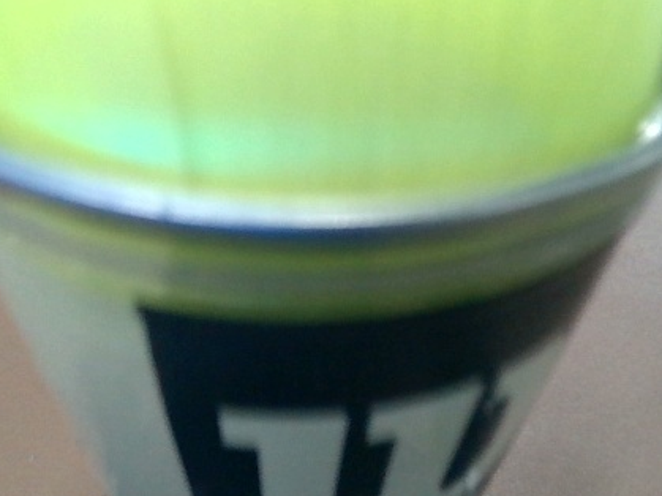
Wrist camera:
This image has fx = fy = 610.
The ball at (299, 38) — depth? Reply in plain English.

The depth is 0.137m.

dist the surface at (520, 54) to the ball at (299, 38)? Reply in plain English.

~0.047m

From the camera, how far is the surface at (212, 95)? Reply in plain English.

About 0.138m from the camera.

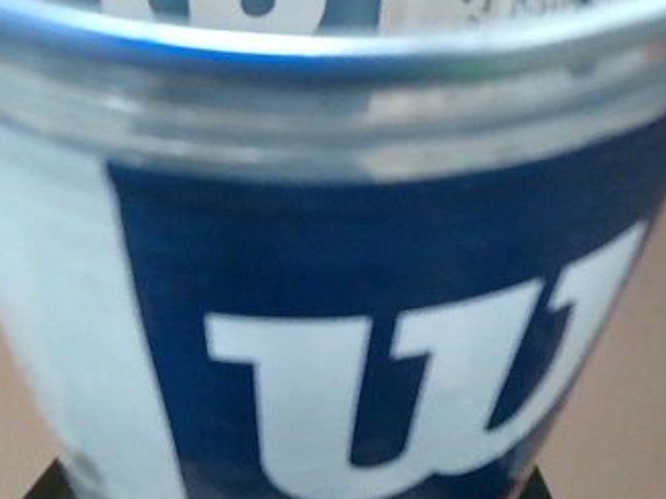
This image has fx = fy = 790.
The can at (303, 216) — depth? Reply in plain English.

The depth is 0.059m.

dist the can at (303, 216) to the surface at (662, 418)? Reply in plain English.

~0.284m

From the camera, how far is the surface at (662, 418)? Reply in plain English.

About 0.303m from the camera.

